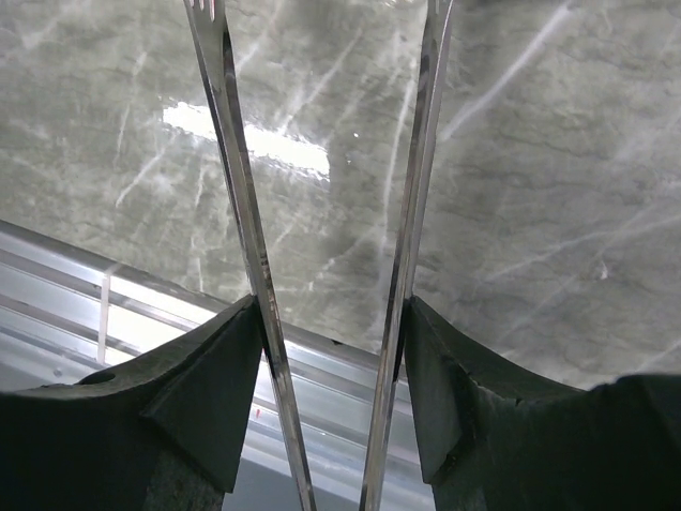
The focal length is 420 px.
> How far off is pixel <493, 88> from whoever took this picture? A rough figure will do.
roughly 6 inches
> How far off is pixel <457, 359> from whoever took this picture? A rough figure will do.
roughly 3 inches
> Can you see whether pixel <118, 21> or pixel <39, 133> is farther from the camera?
pixel <39, 133>
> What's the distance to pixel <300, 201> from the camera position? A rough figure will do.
roughly 7 inches
